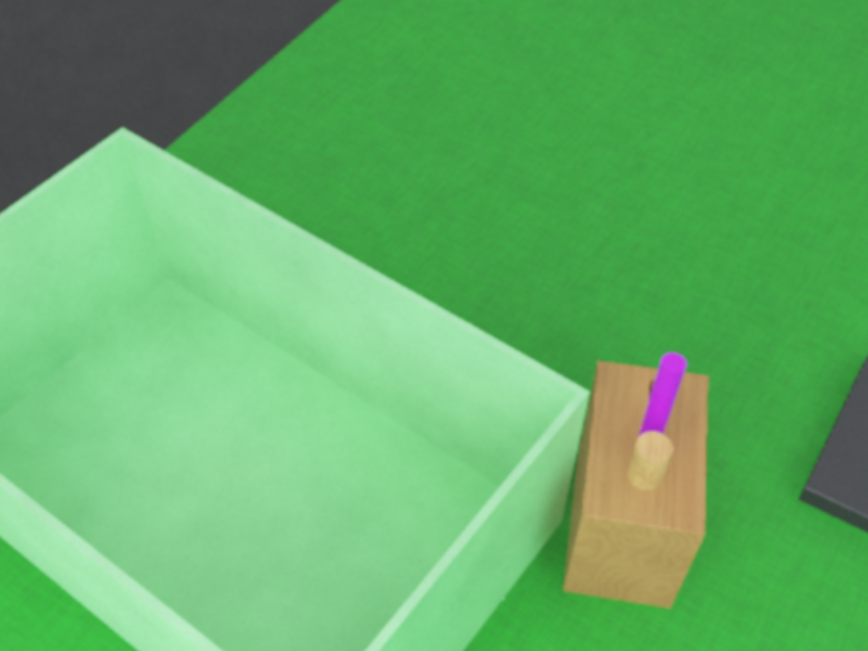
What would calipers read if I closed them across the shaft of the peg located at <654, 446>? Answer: 0.016 metres
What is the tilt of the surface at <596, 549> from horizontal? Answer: 90 degrees
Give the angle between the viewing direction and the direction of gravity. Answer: 40 degrees
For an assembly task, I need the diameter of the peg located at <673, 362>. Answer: 0.011 metres
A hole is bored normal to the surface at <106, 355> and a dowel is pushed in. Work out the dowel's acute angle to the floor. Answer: 90 degrees
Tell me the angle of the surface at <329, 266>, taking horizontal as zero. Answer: 89 degrees
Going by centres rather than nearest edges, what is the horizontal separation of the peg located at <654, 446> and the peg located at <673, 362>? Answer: 0.022 metres
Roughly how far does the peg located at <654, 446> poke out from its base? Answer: 0.024 metres
